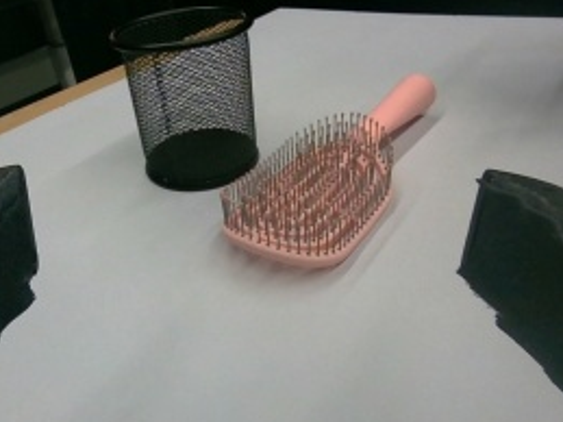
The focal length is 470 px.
[request] Estimate depth: pixel (494, 31).
[reply] The camera is 54.8 cm from pixel (494, 31).
[request] What distance separates the hairbrush seen at (314, 183) from the camera?
[reply] It's roughly 27.8 cm from the lens.
[request] How far from the camera would you say the cup seen at (190, 94) is?
[reply] Around 27.7 cm.
